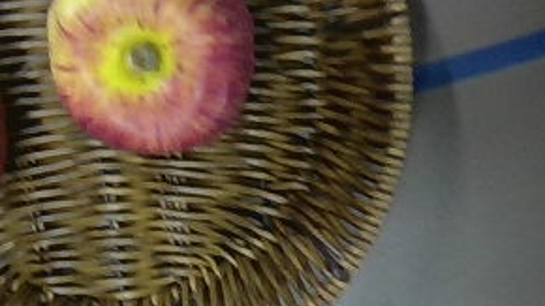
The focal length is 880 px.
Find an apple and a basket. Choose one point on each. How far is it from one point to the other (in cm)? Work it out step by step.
Apple: pixel (149, 23), depth: about 29.2 cm
Basket: pixel (121, 278), depth: about 36.2 cm
Offset across the image: about 9.2 cm
Depth offset = 36.2 - 29.2 = 7.0 cm
Total distance = sqrt(offset across the image^2 + depth offset^2) = sqrt(9.2^2 + 7.0^2) = 11.6 cm
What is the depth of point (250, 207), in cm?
35.7
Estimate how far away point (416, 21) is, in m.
0.345
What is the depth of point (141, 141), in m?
0.304
